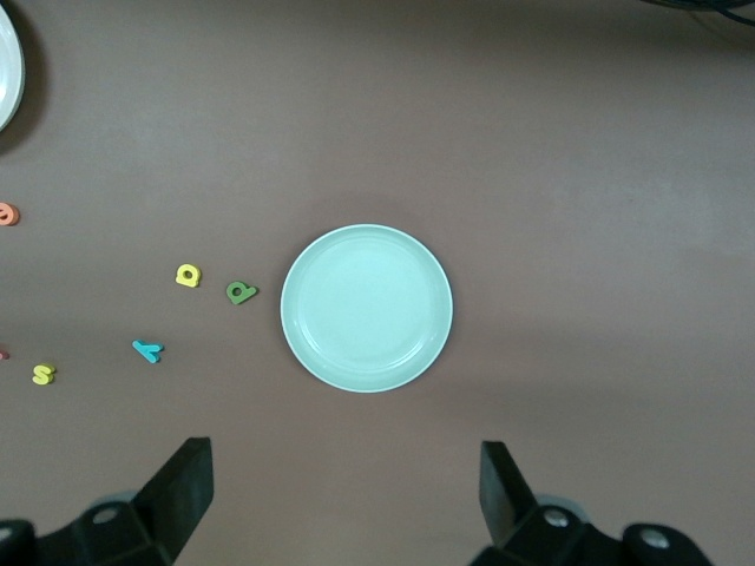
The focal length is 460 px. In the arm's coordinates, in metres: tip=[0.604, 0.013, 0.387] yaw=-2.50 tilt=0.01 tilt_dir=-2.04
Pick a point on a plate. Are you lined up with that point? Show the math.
Plate: at (366, 300)
Where the gripper would land: (365, 298)
Offset right in the picture ≈ 0.002 m
Offset up in the picture ≈ -0.001 m
Picture right, in the arm's axes = (cos(yaw), sin(yaw)) = (cos(-2.50), sin(-2.50)) = (-0.801, -0.598)
Picture up, in the arm's axes = (-sin(yaw), cos(yaw)) = (0.598, -0.801)
Move = offset right * picture right + offset up * picture up = 0.002 * (-0.801, -0.598) + (-0.001) * (0.598, -0.801) = (-0.002, 0.000) m
Goal = tip + move = (0.604, 0.013) + (-0.002, 0.000) = (0.602, 0.013) m
Length of the move = sqrt((-0.002)^2 + 0.000^2) = 0.002 m
Lined up (within 0.02 m)? 0.002 < 0.02, so yes
